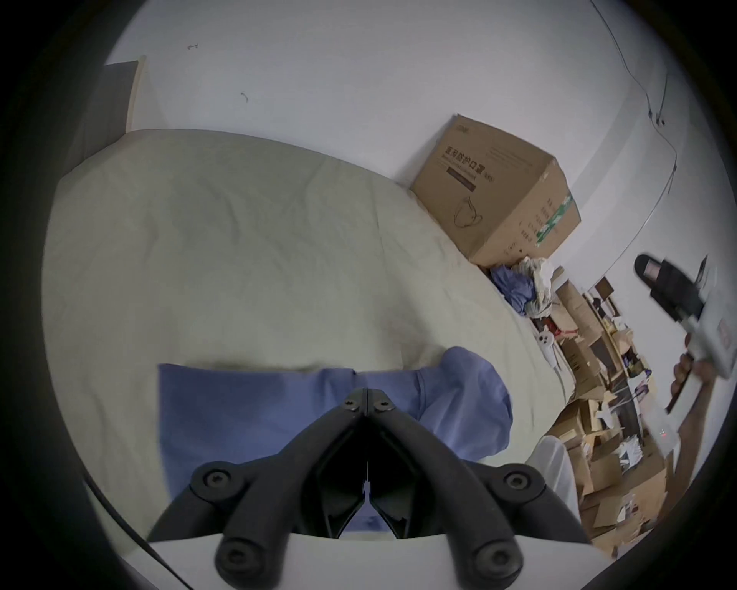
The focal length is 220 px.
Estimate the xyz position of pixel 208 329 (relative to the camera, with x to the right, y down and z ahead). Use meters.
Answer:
(-0.174, 0.037, 0.193)

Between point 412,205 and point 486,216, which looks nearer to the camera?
point 486,216

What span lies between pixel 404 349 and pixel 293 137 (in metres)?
0.970

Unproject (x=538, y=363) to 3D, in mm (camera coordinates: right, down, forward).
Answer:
(522, 210, 517)

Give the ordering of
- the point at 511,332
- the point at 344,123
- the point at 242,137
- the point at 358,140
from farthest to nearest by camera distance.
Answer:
the point at 358,140
the point at 344,123
the point at 242,137
the point at 511,332

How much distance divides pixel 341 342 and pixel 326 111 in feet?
3.151

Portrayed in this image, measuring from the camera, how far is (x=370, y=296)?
35.0cm

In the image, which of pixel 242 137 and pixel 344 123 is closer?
pixel 242 137

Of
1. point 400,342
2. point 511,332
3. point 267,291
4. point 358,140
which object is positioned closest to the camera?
point 267,291

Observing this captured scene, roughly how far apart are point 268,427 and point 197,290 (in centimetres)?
17.9

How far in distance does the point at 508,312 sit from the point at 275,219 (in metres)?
0.709

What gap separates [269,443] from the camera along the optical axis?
147 mm

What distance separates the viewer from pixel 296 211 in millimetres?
412

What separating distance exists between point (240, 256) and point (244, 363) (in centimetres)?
16.0

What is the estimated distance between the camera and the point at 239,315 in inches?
8.82

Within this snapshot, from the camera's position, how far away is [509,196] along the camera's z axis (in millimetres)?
600

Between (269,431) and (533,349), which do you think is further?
(533,349)

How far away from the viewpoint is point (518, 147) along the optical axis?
1.777 ft

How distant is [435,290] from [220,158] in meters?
0.676

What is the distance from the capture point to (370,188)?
0.736 m

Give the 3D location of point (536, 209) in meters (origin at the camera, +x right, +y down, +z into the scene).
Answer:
(0.601, -0.310, 0.589)

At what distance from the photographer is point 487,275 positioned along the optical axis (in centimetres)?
75.7

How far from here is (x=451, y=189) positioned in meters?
0.838
